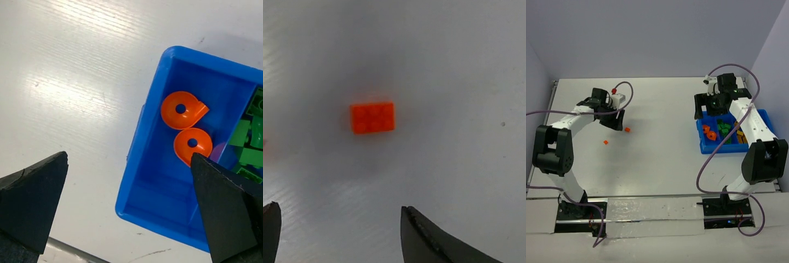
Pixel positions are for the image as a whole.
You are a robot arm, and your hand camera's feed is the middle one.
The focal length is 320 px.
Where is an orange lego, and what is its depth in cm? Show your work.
Pixel: (371, 118)
Edges: (350, 119), (395, 116)
Size in the image = sqrt((395 - 350)**2 + (119 - 116)**2) = 45 px
True size ~ 2.6 cm
Distance from the camera = focal length * true size / size in the image = 320 * 2.6 / 45 = 18.5 cm
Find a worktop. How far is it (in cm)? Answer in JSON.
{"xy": [516, 57], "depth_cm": 19.2}
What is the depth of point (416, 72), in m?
0.19
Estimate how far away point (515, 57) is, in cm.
19.2
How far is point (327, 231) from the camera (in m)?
0.21
